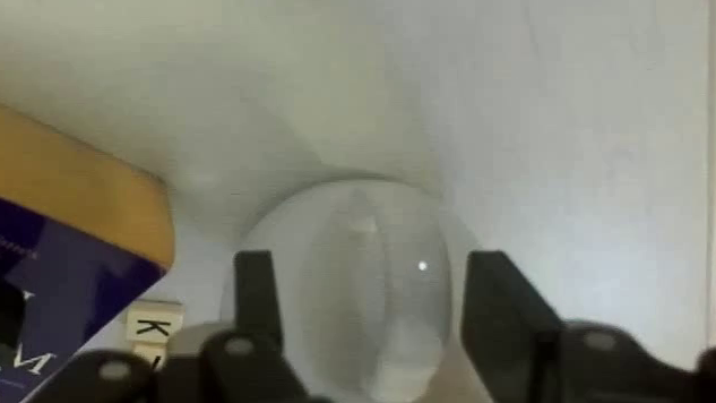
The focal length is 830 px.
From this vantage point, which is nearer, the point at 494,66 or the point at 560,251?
the point at 494,66

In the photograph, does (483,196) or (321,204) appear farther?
(483,196)

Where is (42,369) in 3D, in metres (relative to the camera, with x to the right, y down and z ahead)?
(-0.097, 0.052, 0.244)

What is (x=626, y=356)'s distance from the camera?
5.14 inches

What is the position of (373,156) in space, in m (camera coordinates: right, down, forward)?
(0.004, -0.012, 0.229)

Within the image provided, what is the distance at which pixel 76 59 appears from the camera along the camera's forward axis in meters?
0.192

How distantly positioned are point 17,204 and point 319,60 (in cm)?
8.0

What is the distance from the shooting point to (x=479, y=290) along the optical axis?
167 millimetres

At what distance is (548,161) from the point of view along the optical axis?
0.238 m

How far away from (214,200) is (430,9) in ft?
0.269

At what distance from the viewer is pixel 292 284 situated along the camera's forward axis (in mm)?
198

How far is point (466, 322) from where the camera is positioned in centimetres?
17.6

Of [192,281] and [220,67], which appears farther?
[192,281]

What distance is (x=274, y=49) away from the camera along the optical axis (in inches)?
7.78

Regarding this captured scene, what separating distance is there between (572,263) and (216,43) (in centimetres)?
14.1

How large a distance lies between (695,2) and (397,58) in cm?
6.7

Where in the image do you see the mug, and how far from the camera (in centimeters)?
(341, 289), 19.3 centimeters

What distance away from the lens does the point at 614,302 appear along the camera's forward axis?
0.966 ft
